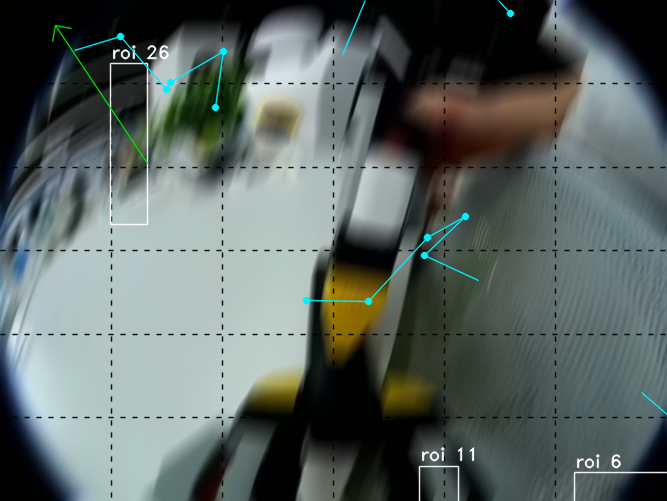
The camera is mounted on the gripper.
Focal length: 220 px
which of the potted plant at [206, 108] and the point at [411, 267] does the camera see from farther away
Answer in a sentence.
The potted plant at [206, 108] sits farther back.

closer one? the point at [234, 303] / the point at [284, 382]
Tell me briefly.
The point at [284, 382], it seems.

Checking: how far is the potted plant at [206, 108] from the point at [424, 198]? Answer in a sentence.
It comes to 54.5cm.

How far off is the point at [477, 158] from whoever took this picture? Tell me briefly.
Depth: 11.8cm.

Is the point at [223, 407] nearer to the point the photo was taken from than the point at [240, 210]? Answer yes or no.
Yes

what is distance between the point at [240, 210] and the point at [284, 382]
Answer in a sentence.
It's about 28.5cm.

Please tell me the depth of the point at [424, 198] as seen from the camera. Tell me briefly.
Approximately 10.2cm.

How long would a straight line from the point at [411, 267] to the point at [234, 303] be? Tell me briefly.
Estimated: 16.5cm.

